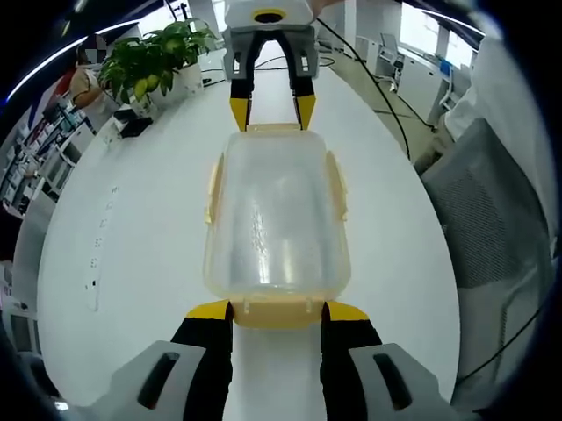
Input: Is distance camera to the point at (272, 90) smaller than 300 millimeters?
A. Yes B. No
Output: B
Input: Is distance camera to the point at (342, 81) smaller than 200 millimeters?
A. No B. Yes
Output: A
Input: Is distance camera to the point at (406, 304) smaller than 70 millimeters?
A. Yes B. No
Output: B
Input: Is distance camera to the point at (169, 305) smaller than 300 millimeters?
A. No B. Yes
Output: B
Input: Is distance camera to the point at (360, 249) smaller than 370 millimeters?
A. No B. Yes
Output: B
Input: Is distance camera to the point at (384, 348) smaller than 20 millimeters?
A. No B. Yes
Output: A
